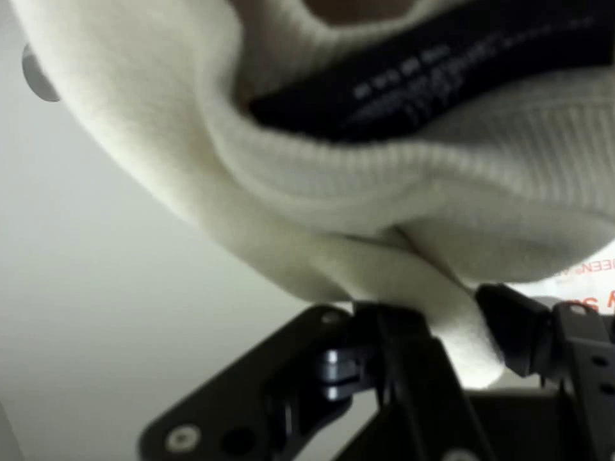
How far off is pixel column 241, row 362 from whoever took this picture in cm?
10.4 cm.
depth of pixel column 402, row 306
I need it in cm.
12.5 cm.
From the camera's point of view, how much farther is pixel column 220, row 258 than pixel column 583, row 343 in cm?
69.3 cm.
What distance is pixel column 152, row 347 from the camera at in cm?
88.5 cm.
